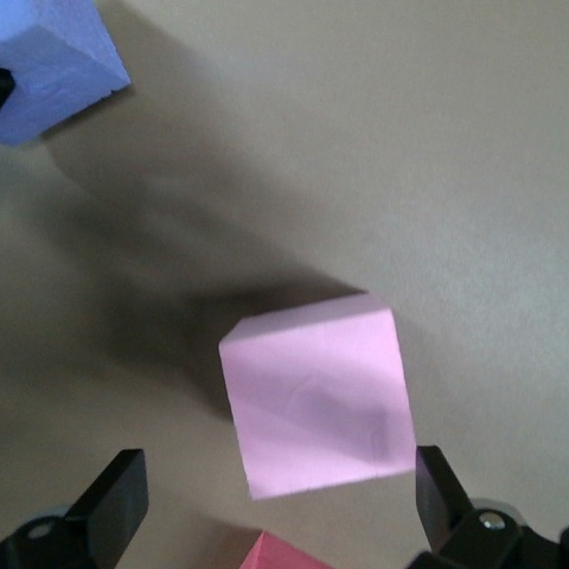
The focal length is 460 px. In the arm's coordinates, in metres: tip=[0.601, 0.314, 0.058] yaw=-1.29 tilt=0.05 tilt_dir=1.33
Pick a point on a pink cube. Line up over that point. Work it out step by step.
Pink cube: pixel (315, 391)
Spot straight below the gripper: (282, 449)
Gap right in the image ≈ 0.012 m
Gap up in the image ≈ 0.021 m
Image right, in the arm's axes = (cos(yaw), sin(yaw)) = (cos(-1.29), sin(-1.29)) = (0.277, -0.961)
Image up, in the arm's axes = (-sin(yaw), cos(yaw)) = (0.961, 0.277)
Move = gap right × image right + gap up × image up = 0.012 × (0.277, -0.961) + 0.021 × (0.961, 0.277) = (0.024, -0.006) m
Target = tip + move = (0.601, 0.314) + (0.024, -0.006) = (0.625, 0.308) m
Length of the move = √(0.024² + (-0.006)²) = 0.025 m
Lined up already (within 0.02 m)? 0.025 ≥ 0.02, so no
